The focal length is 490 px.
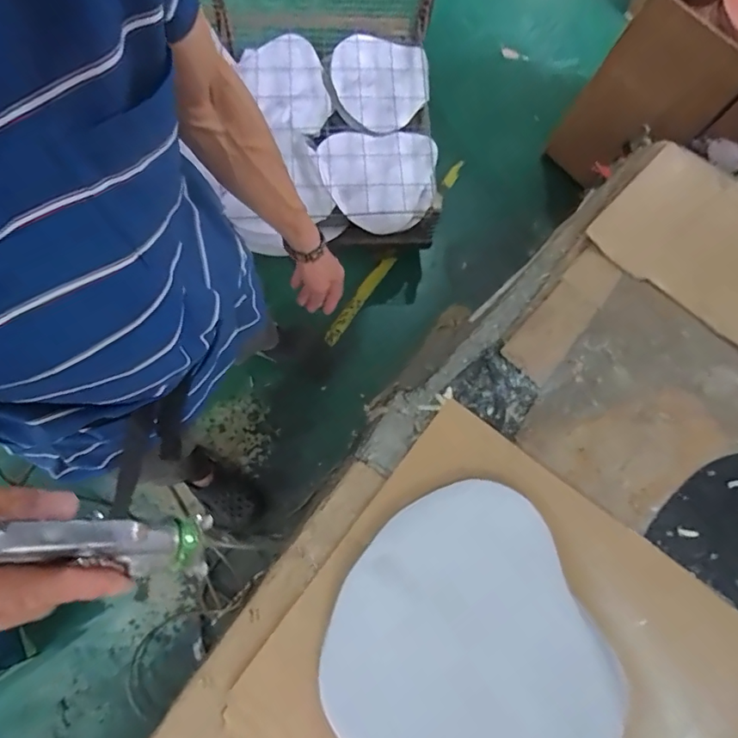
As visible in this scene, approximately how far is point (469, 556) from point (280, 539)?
2.793 feet

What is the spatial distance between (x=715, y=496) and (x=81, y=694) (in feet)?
4.783

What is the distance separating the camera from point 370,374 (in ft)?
4.965

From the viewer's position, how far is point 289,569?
0.663 meters

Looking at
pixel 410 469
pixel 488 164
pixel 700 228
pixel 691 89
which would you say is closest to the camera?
pixel 410 469

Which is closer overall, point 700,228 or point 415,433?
point 415,433

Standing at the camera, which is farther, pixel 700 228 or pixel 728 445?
pixel 700 228

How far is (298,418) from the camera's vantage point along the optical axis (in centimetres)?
144.2

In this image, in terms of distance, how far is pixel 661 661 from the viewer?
648mm

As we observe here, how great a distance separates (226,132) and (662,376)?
2.230 ft

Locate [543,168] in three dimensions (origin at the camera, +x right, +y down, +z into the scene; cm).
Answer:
(61.8, -71.2, 175.4)

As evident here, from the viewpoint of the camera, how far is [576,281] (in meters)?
0.800

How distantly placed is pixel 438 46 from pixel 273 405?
1.565 meters

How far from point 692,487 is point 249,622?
0.639 meters

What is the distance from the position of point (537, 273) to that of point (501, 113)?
132.0 centimetres

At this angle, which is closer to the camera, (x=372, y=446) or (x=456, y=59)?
(x=372, y=446)

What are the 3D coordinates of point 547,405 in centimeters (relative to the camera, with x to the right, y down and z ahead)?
(26.5, 5.4, 73.5)

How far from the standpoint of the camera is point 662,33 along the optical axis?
121.5 centimetres

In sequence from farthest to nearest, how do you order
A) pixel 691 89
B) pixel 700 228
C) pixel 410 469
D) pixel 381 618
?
1. pixel 691 89
2. pixel 700 228
3. pixel 410 469
4. pixel 381 618

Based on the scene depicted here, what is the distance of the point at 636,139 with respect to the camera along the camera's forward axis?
1.311 metres

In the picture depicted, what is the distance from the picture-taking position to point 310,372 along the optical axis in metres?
1.471

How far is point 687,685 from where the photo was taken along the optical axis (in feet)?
2.097

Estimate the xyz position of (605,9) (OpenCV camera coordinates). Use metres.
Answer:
(0.949, -1.439, 1.982)
